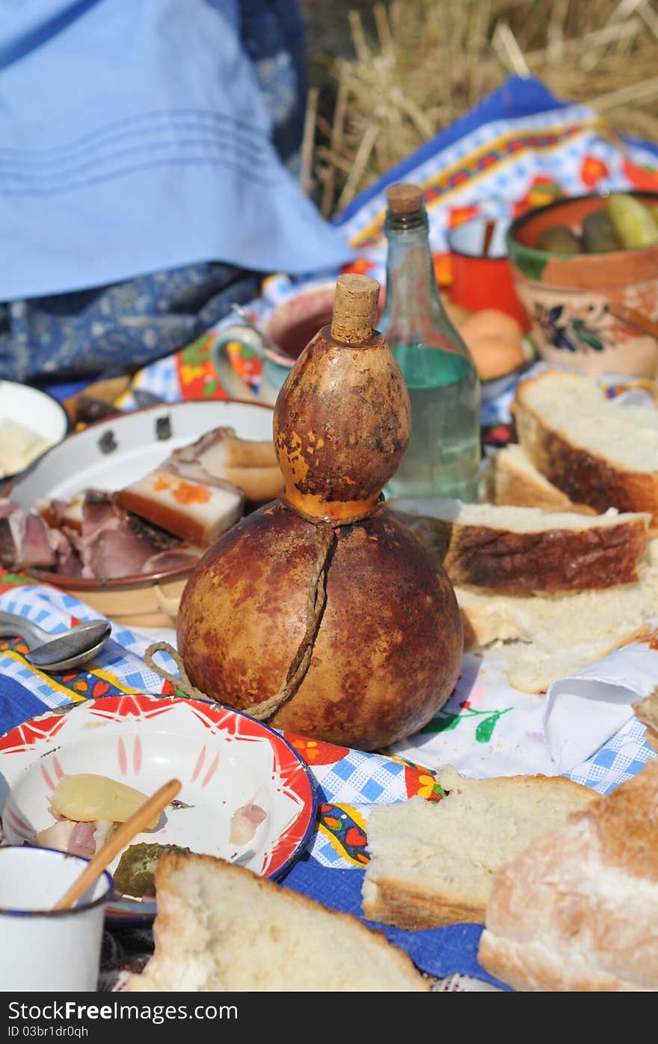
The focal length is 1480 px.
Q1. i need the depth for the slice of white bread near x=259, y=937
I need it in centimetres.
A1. 76.4 cm

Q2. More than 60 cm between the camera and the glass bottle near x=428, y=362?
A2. yes

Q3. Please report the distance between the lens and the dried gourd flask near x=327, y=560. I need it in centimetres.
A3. 87.9 cm

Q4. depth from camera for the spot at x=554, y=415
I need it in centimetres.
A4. 121.9 cm

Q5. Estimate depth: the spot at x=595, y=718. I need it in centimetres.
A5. 93.8 cm

